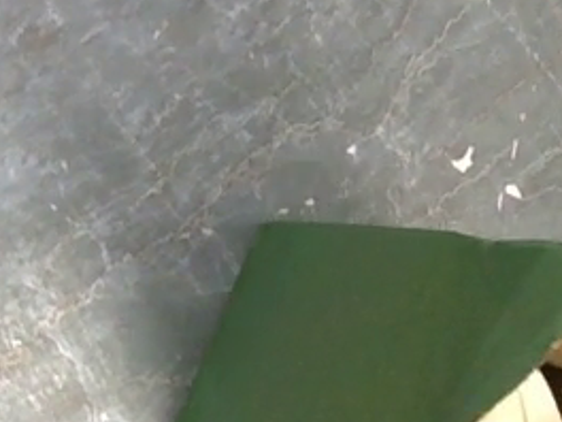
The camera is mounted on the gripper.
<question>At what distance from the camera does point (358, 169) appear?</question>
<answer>0.367 metres</answer>
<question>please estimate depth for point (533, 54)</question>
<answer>0.374 metres</answer>
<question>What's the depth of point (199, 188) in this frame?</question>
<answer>0.358 metres</answer>
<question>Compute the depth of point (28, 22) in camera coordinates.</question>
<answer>0.346 metres</answer>
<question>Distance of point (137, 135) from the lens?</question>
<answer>0.353 metres</answer>
